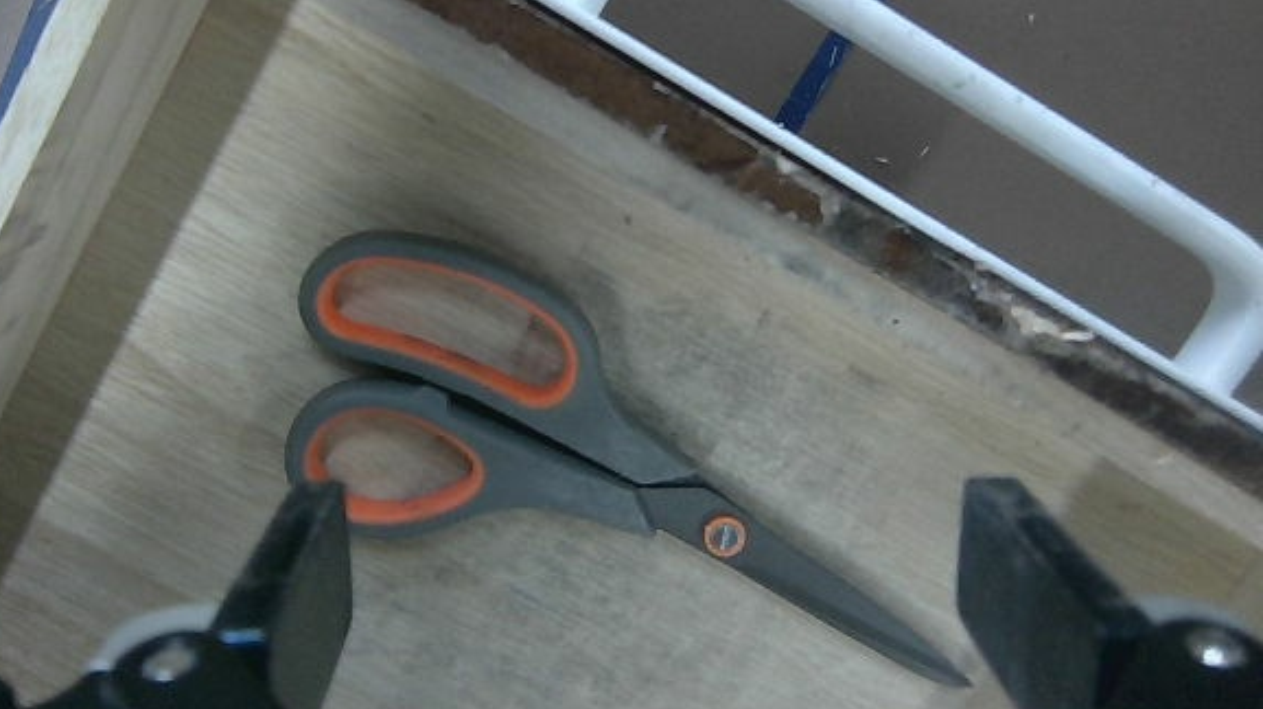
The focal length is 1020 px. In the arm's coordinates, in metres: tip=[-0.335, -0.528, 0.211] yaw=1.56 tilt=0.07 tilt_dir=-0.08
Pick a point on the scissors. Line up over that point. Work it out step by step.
Scissors: at (497, 351)
Spot straight below the gripper: (636, 288)
Offset right in the picture ≈ -0.034 m
Offset up in the picture ≈ -0.015 m
Picture right, in the arm's axes = (cos(yaw), sin(yaw)) = (cos(1.56), sin(1.56)) = (0.011, 1.000)
Picture up, in the arm's axes = (-sin(yaw), cos(yaw)) = (-1.000, 0.011)
Move = offset right * picture right + offset up * picture up = -0.034 * (0.011, 1.000) + (-0.015) * (-1.000, 0.011) = (0.015, -0.034) m
Target = tip + move = (-0.335, -0.528) + (0.015, -0.034) = (-0.320, -0.562) m
Length of the move = sqrt(0.015^2 + (-0.034)^2) = 0.037 m
Lined up to begin with (within 0.02 m)? 0.037 >= 0.02, so no
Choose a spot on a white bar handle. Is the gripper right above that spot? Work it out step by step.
White bar handle: at (1222, 346)
Spot straight below the gripper: (636, 288)
Offset right in the picture ≈ 0.127 m
Offset up in the picture ≈ -0.006 m
Picture right, in the arm's axes = (cos(yaw), sin(yaw)) = (cos(1.56), sin(1.56)) = (0.011, 1.000)
Picture up, in the arm's axes = (-sin(yaw), cos(yaw)) = (-1.000, 0.011)
Move = offset right * picture right + offset up * picture up = 0.127 * (0.011, 1.000) + (-0.006) * (-1.000, 0.011) = (0.007, 0.127) m
Target = tip + move = (-0.335, -0.528) + (0.007, 0.127) = (-0.328, -0.401) m
Length of the move = sqrt(0.007^2 + 0.127^2) = 0.127 m
Lined up (within 0.02 m)? 0.127 >= 0.02, so no
